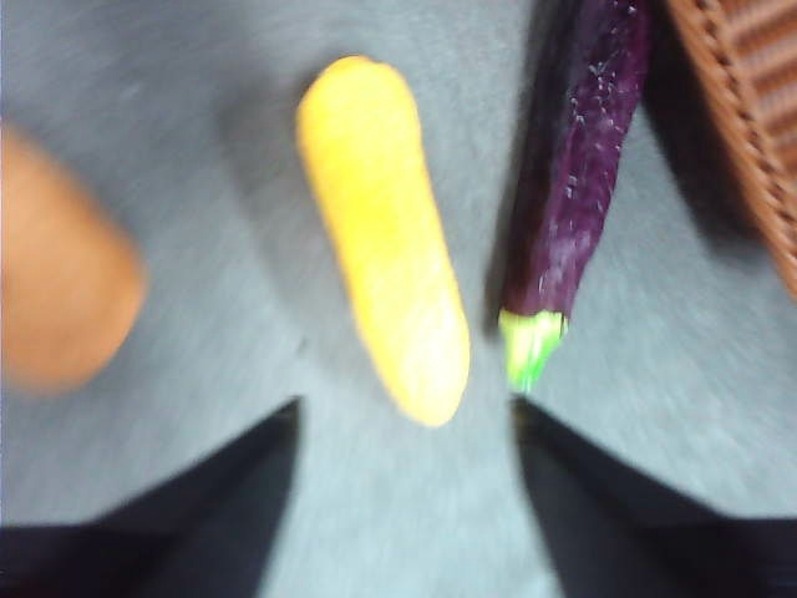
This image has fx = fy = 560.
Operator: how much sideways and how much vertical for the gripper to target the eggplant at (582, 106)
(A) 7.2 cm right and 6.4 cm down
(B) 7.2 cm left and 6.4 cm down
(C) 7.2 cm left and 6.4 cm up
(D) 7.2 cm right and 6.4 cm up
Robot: (D)
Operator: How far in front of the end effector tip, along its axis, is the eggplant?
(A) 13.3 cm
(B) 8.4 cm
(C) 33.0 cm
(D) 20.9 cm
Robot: (A)
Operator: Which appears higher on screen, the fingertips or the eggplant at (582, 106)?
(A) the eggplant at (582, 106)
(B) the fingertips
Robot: (A)
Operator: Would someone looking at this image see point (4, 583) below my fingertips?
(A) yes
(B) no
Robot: (A)
